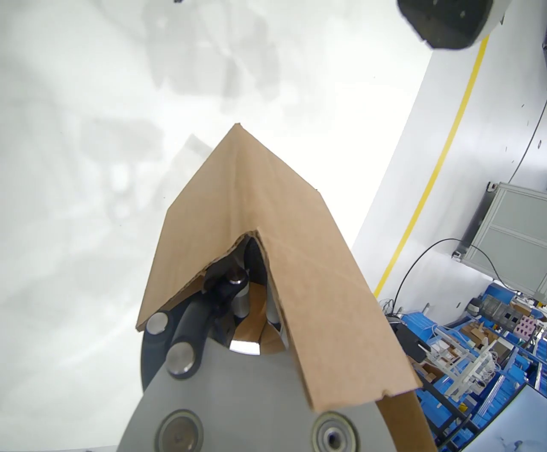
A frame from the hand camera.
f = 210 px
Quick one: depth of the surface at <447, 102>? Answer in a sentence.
That's 51.6in.
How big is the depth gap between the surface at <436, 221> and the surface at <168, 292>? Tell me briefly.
Roughly 69.2in.
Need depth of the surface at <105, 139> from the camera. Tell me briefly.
7.7in from the camera.
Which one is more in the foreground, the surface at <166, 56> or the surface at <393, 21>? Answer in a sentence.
It looks like the surface at <166, 56> is nearer.
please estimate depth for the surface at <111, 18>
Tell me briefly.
Somewhere near 6.4in.
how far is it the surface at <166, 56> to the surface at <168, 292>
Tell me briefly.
Roughly 8.7in in a straight line.
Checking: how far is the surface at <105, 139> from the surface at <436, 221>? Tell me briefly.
Approximately 96.6in.
